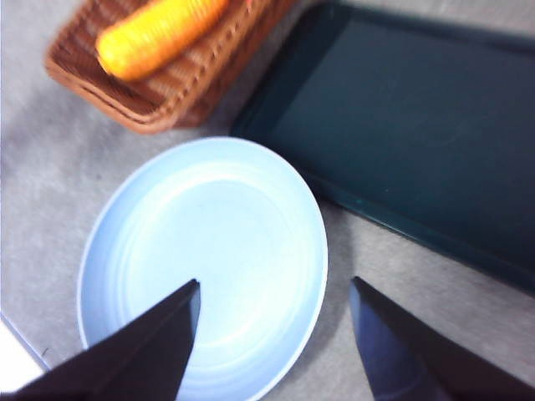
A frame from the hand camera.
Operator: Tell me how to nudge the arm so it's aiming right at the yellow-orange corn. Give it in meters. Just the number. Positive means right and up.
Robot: (-0.118, 0.082)
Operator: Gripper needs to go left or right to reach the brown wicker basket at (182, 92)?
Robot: left
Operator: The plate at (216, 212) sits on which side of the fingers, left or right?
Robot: left
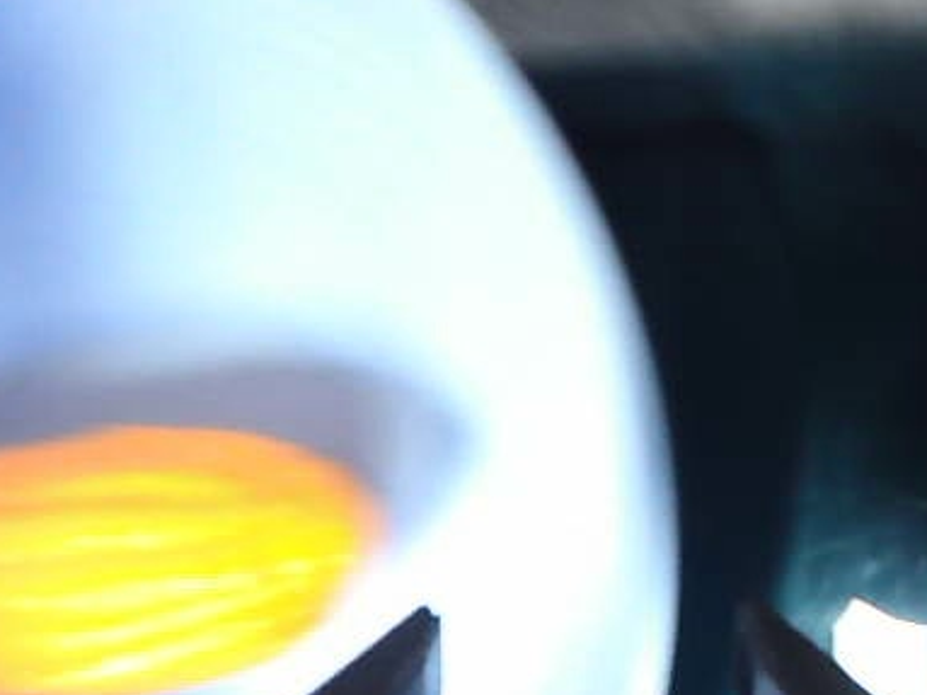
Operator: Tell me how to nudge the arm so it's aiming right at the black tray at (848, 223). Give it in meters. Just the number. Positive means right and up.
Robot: (0.034, 0.039)
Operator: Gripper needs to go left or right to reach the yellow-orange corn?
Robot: left
